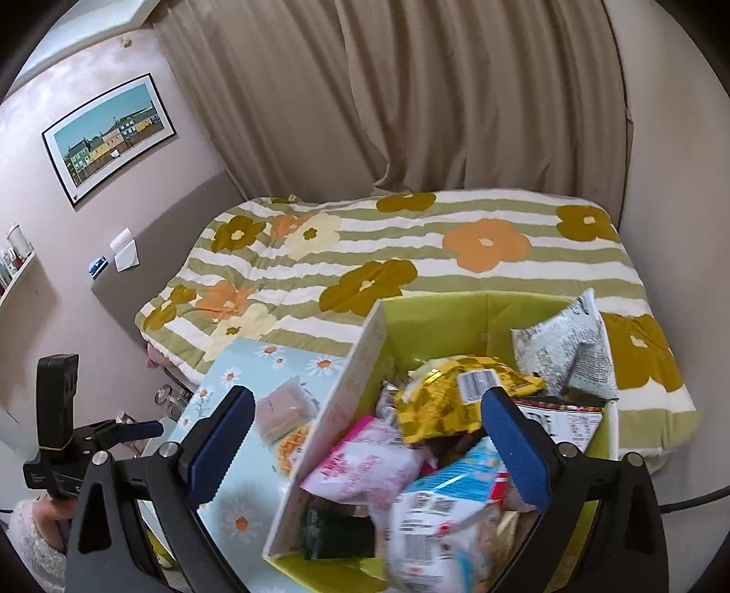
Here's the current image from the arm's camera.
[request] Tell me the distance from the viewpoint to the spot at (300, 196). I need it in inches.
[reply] 68 in.
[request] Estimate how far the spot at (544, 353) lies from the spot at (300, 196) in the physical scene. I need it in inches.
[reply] 71 in.
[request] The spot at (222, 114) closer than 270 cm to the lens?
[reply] Yep.
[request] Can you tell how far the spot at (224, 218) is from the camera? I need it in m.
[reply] 1.43 m.
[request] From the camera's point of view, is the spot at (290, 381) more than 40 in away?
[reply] Nope.
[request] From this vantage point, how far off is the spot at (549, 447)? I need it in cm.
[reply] 7 cm.
